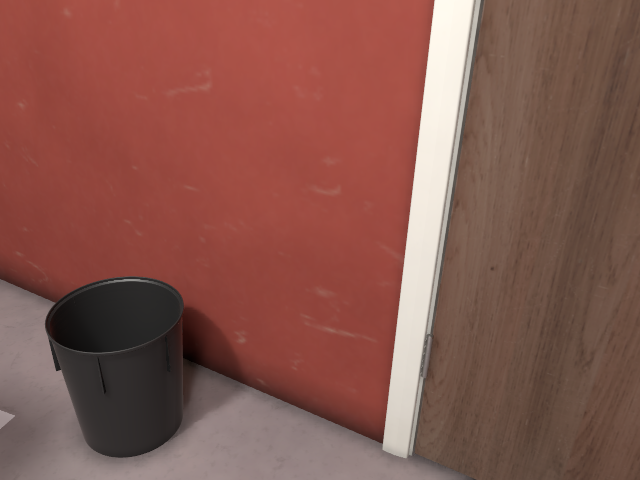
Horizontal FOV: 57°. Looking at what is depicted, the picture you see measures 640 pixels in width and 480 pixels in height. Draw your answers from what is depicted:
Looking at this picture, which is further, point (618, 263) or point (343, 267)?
point (343, 267)

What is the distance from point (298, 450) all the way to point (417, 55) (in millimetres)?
762

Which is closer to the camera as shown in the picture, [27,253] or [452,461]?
[452,461]

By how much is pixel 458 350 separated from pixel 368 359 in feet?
0.591

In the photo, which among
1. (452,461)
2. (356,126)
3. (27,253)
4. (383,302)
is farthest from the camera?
(27,253)

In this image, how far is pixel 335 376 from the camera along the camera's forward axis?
3.754ft

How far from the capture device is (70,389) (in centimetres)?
104.8

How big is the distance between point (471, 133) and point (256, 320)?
59.4 cm

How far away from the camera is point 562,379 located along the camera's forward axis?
90.6cm

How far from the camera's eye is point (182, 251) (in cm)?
121.4

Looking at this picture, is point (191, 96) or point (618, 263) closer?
point (618, 263)

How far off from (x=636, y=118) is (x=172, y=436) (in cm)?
97.3

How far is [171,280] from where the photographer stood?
4.166 ft

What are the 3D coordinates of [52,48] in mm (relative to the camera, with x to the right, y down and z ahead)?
(-530, -380, 1156)

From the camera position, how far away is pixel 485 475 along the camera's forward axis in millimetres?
1063

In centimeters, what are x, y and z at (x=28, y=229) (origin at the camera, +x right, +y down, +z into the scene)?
(-73.1, -2.6, 146.3)

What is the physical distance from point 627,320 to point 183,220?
31.70 inches

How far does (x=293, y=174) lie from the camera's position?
995 millimetres

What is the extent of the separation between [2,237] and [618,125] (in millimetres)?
1463

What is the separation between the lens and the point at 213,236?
1.151 meters

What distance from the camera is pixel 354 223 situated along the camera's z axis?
3.198 feet

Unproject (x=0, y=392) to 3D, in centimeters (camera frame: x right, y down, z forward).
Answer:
(-68.3, 32.6, 124.8)

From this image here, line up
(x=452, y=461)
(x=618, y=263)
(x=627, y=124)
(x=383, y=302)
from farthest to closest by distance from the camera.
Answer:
(x=452, y=461) > (x=383, y=302) > (x=618, y=263) > (x=627, y=124)
